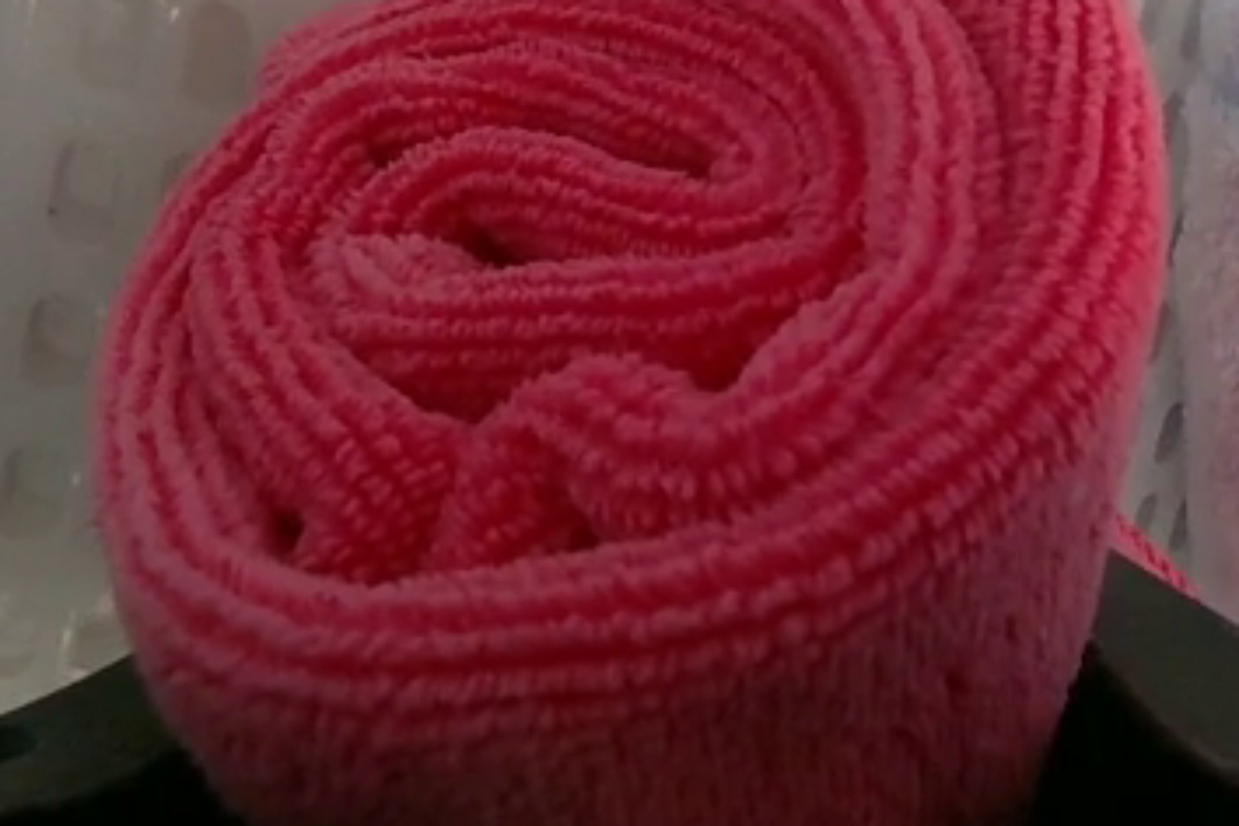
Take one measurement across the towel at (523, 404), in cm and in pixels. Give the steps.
Actual size ≈ 5.6 cm
Endpoints: (103, 399), (1128, 412)
Apparent size = sqrt((1128 - 103)^2 + (412 - 399)^2) = 1025 px
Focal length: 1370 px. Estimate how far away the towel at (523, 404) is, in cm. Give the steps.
Distance from the camera = focal length * actual size / apparent size = 1370 * 5.6 / 1025 = 7.5 cm
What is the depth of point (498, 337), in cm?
7.4
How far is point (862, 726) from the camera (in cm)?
6.6
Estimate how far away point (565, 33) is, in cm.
8.4
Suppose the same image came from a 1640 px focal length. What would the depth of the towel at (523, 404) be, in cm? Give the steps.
Distance from the camera = focal length * actual size / apparent size = 1640 * 5.6 / 1025 = 9.0 cm
